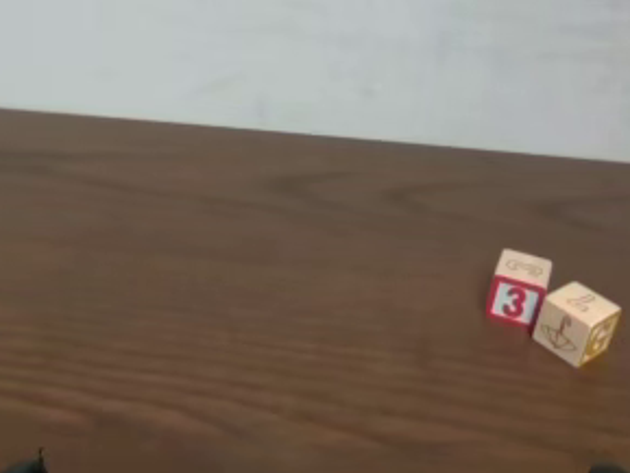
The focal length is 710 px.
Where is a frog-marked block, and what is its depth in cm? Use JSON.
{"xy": [522, 271], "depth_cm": 39.6}
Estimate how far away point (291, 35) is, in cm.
56.4
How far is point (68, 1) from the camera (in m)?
0.558
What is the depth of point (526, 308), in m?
0.398
